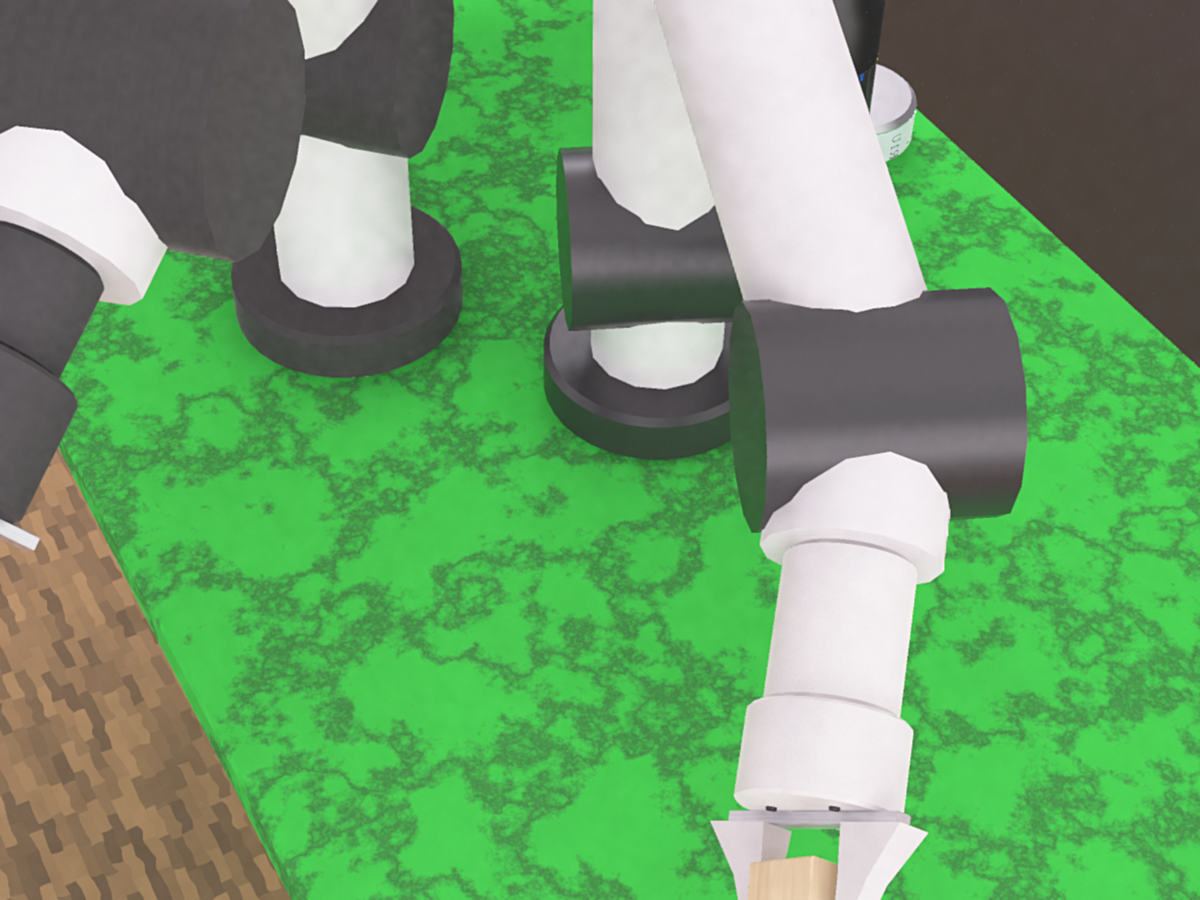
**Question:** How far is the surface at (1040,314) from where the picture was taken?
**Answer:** 129.9 cm.

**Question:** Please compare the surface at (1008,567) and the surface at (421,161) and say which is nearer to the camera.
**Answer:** The surface at (1008,567).

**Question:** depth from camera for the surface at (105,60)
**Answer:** 76.6 cm.

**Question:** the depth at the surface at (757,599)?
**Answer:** 113.0 cm.

